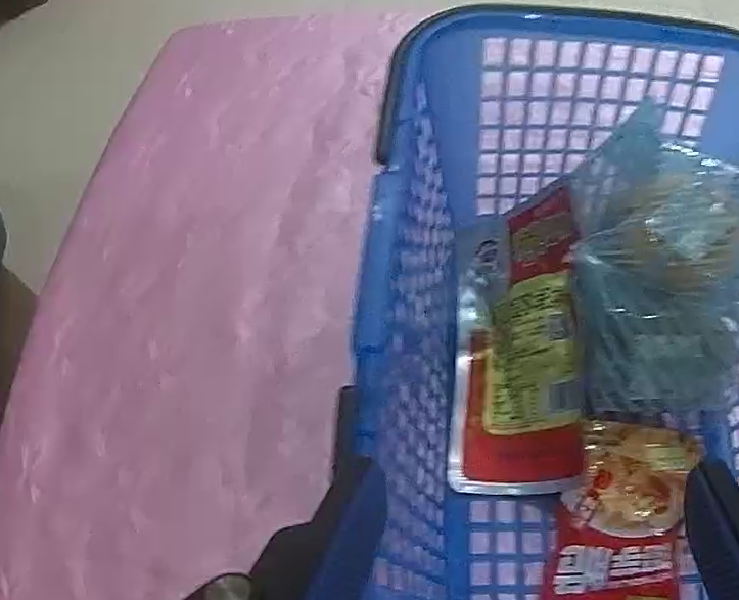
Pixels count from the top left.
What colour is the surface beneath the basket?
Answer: Pink
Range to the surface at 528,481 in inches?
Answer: 10
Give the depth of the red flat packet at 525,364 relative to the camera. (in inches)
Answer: 11
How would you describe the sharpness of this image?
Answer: The image is somewhat soft and blurry, so the small printed text is difficult to read.
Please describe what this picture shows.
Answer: The picture shows a plastic basket containing packaged food and a clear plastic bag, resting on a covered surface, with dark gripper parts visible at the bottom.
